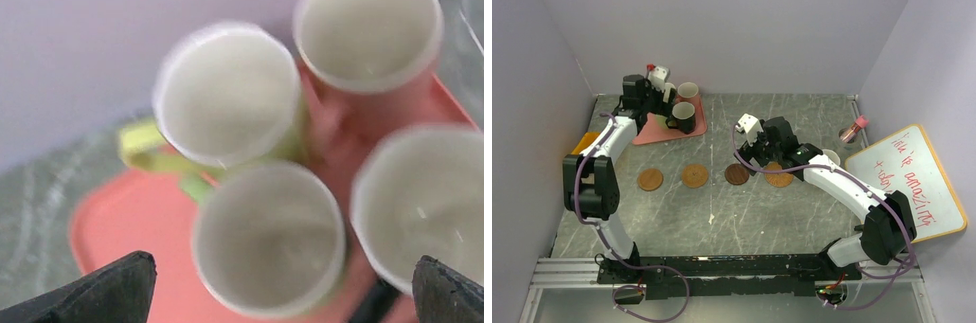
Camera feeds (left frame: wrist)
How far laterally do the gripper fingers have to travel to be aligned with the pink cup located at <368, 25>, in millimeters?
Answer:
right by 45 mm
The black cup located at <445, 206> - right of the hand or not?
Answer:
yep
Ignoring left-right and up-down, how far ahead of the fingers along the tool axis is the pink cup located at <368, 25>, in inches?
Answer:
7.0 in
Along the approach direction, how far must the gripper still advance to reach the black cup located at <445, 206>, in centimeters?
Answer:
7.9 cm
